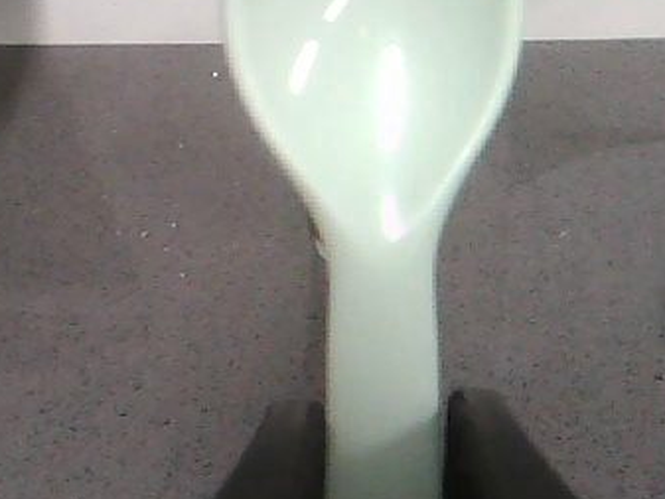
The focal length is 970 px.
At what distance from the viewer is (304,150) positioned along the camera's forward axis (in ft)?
0.418

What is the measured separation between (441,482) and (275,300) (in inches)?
21.35

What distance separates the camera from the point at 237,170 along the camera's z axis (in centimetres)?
73.9

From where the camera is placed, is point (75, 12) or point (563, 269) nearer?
point (563, 269)

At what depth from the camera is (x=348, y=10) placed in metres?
0.137

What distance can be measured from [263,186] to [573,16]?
0.341 m

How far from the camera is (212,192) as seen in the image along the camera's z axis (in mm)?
721

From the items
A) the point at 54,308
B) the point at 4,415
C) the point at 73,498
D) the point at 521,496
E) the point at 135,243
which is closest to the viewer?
the point at 521,496

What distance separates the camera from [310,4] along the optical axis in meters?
0.137

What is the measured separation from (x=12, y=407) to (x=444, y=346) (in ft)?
0.838

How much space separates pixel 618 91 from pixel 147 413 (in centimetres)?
47.6

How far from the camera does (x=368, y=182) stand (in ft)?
0.414

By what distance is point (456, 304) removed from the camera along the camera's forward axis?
24.61 inches

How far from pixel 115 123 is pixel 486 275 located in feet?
1.100

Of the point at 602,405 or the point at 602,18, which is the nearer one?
the point at 602,405

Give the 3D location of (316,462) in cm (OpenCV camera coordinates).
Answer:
(-0.2, 2.2, 9.9)

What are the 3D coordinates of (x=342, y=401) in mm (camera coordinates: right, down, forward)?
(1, 17, 112)

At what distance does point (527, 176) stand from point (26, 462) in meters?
0.398

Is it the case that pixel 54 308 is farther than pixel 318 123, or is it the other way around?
pixel 54 308

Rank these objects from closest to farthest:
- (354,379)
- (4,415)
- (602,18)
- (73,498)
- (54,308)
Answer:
(354,379) < (73,498) < (4,415) < (54,308) < (602,18)

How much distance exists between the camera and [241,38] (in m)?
0.132

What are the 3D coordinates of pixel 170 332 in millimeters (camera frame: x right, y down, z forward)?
(-100, 52, 616)

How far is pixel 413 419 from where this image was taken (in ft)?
0.356
